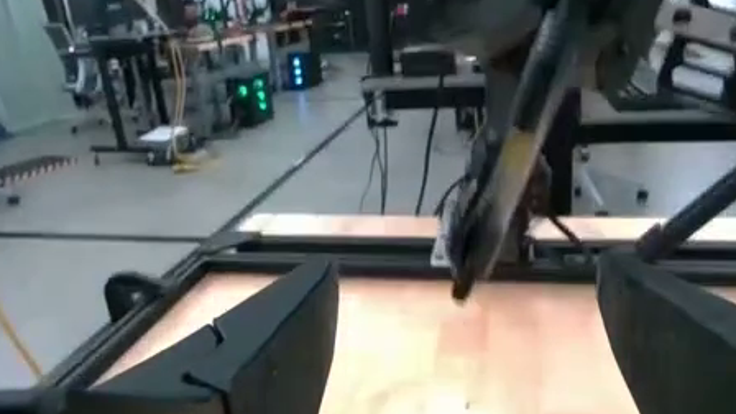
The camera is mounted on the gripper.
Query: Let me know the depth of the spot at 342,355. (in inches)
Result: The camera is 19.9 inches from the spot at 342,355.
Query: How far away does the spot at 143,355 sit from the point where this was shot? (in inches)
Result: 21.2 inches from the camera.
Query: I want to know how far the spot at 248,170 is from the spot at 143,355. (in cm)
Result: ~353.2 centimeters
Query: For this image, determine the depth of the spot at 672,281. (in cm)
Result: About 8.6 centimeters from the camera.
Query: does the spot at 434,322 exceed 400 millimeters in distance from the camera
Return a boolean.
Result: true
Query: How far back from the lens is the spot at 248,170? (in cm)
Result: I'd estimate 398.6 centimeters.
